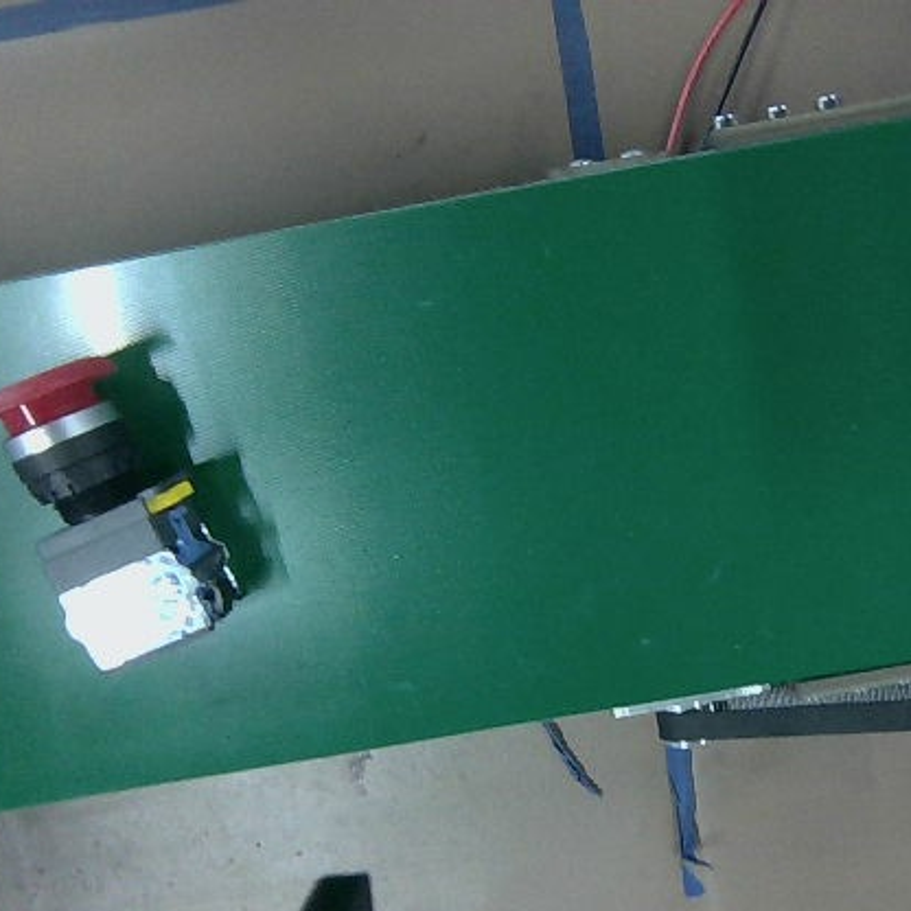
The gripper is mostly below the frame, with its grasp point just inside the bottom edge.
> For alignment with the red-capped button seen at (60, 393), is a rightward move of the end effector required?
No.
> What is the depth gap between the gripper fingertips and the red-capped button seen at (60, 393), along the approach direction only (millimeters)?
120 millimeters.
